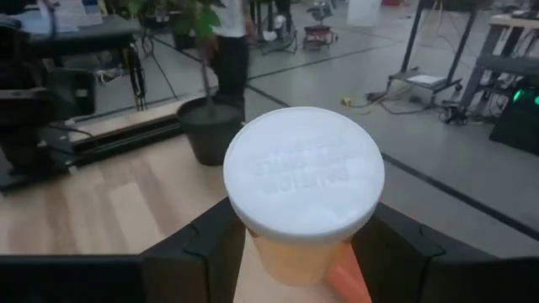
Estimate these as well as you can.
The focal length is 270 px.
[request] how far up or down should you move the gripper, in its own frame, to line up on the white cap?
[reply] Up by 2.7 centimetres
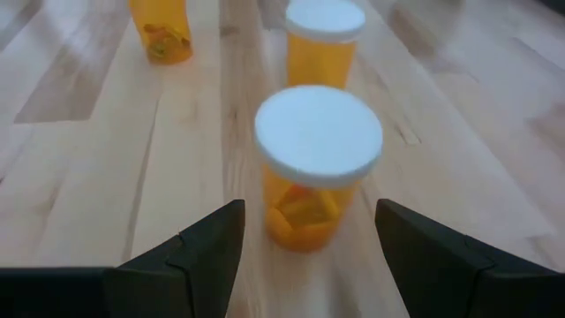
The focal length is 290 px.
[request] how far up or down should you move the gripper, in its own frame, to line up on the white-capped amber pill bottle at pixel [319, 132]?
[reply] Up by 3.0 centimetres
